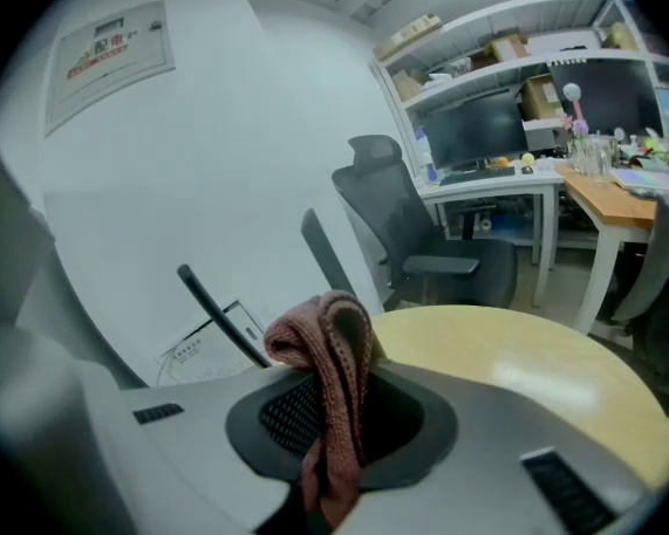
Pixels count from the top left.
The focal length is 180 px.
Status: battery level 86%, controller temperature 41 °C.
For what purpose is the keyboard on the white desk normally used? It is normally used to type text and enter commands into a computer.
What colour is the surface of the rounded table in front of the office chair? Pale yellow
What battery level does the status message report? 86%
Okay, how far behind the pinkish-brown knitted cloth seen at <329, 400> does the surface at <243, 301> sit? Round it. Around 42 centimetres.
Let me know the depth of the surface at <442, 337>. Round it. Around 22 centimetres.
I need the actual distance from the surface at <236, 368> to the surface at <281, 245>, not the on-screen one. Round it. Around 41 centimetres.
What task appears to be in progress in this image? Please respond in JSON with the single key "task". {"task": "holding a knitted cloth with the gripper"}
